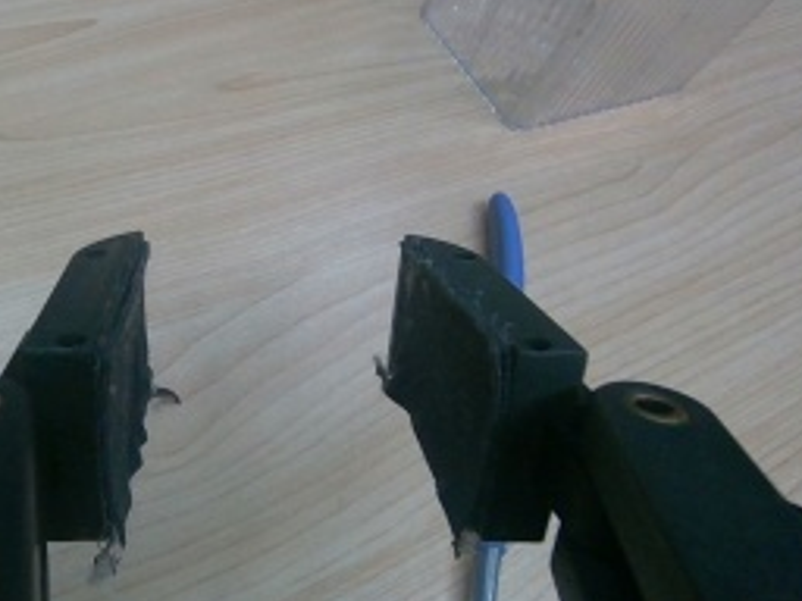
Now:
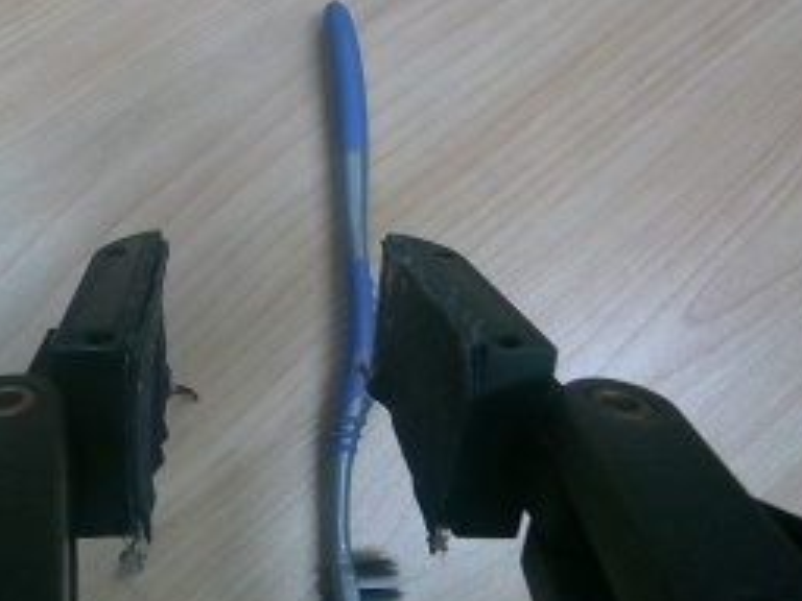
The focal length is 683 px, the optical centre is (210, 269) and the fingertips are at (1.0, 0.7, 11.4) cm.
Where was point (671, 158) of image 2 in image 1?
[781, 373]
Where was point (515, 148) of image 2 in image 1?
[642, 335]
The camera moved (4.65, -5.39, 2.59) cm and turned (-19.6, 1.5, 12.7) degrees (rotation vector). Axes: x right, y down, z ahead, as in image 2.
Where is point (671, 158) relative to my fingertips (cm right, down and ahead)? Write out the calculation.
In image 1: (781, 373)
Lens distortion: small
With the camera's turn undone = (781, 373) rotated by (19.6, -1.5, -12.7) degrees = (755, 9)
Disparity in y = 9 - 158 = -149 px
Pixels from centre = 9 - 269 = -260 px
Depth = (focal length * move down - pixels from centre * move ahead) / disparity = (683 * (-5.39) - (-260) * 2.59) / (-149) = (-3681.37 - (-673.4)) / (-149) = -3007.97 / (-149) = 20.2 cm
Right of the camera ≈ 13.8 cm
Down from the camera ≈ -3.3 cm
From the fingertips = (right, down, depth) - fingertips = (13.8, -3.3, 20.2) - (1.0, 0.7, 11.4) = (12.8, -4.0, 8.8) cm
Between the fingers? no
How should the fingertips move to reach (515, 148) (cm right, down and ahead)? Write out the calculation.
In image 1: (642, 335)
Lens distortion: small
With the camera's turn undone = (642, 335) rotated by (19.6, -1.5, -12.7) degrees = (616, 0)
Disparity in y = 0 - 148 = -148 px
Pixels from centre = 0 - 269 = -269 px
Depth = (focal length * move down - pixels from centre * move ahead) / disparity = (683 * (-5.39) - (-269) * 2.59) / (-148) = (-3681.37 - (-696.71)) / (-148) = -2984.66 / (-148) = 20.2 cm
Right of the camera = (x - centre x) * depth / focal length = (515 - 210) * 20.2 / 683 = 9.0 cm
Down from the camera = (y - centre y) * depth / focal length = (148 - 269) * 20.2 / 683 = -3.6 cm
From the fingertips = (right, down, depth) - fingertips = (9.0, -3.6, 20.2) - (1.0, 0.7, 11.4) = (8.0, -4.3, 8.8) cm
Between the fingers? no
